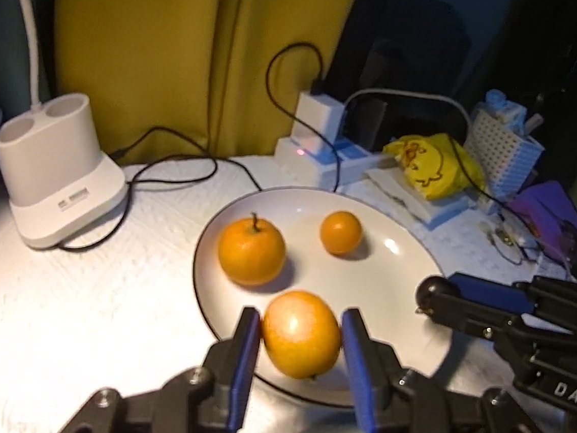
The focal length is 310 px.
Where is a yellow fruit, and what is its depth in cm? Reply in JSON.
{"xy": [299, 328], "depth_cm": 10.9}
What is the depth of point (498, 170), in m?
0.379
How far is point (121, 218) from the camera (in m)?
0.219
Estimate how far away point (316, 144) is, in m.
0.307
